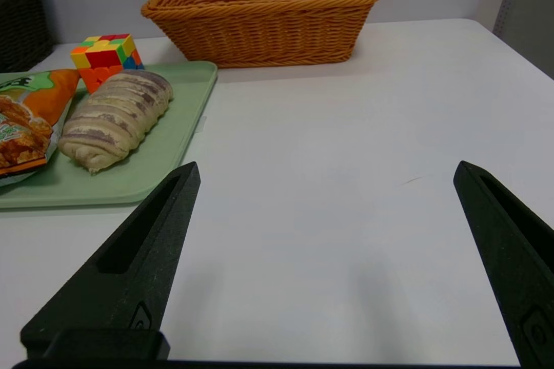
If this photo were flipped upside down, would the multicoloured puzzle cube at column 106, row 54 appear below the beige-and-purple striped bread loaf at column 111, row 122? Answer: Yes
If you rotated this photo by 180 degrees, would the multicoloured puzzle cube at column 106, row 54 be the higher of the two, compared with the beige-and-purple striped bread loaf at column 111, row 122? Answer: No
